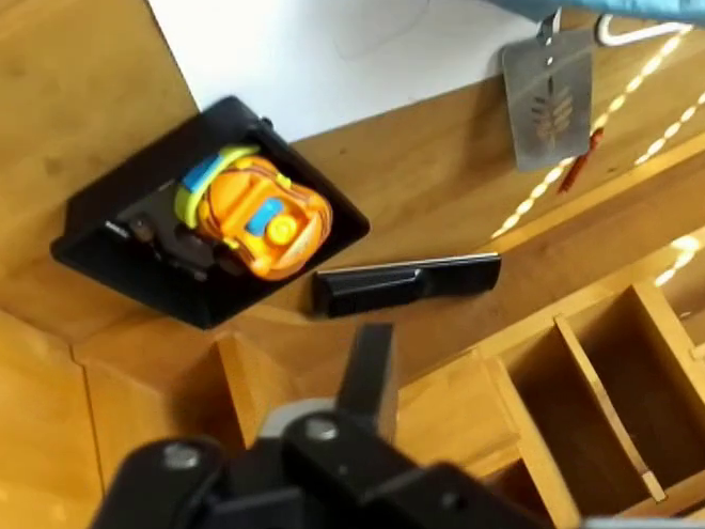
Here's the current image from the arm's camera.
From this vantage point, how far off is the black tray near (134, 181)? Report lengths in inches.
It's roughly 21.6 inches from the lens.
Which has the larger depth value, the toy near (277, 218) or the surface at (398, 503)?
The toy near (277, 218) is deeper.
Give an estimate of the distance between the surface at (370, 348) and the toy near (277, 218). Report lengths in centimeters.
I'd say 43.6 centimeters.
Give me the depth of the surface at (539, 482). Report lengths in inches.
I'd say 23.9 inches.
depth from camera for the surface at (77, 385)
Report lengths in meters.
Estimated at 0.704 meters.
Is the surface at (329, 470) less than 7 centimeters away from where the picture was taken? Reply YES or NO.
NO
